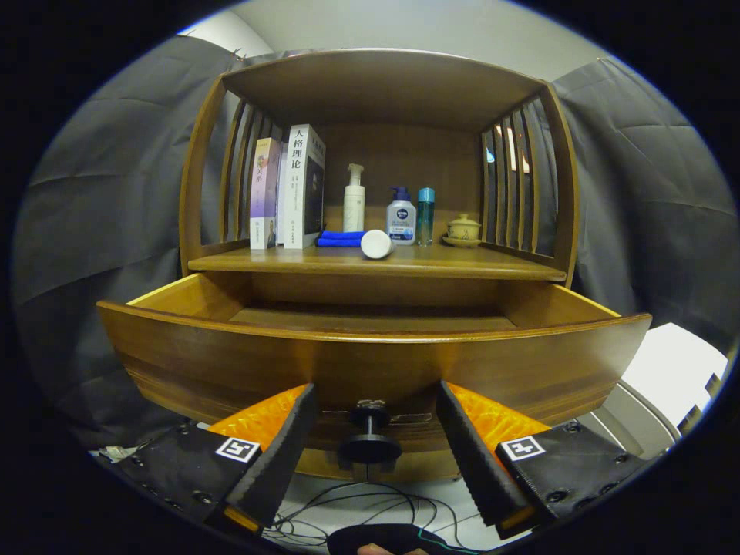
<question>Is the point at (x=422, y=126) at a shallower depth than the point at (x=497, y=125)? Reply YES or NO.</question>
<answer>NO</answer>
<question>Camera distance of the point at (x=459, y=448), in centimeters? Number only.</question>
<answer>8.3</answer>
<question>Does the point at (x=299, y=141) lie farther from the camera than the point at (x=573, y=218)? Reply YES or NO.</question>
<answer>YES</answer>
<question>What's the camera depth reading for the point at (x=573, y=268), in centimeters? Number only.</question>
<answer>25.1</answer>
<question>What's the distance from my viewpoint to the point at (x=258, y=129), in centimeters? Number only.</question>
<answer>40.1</answer>
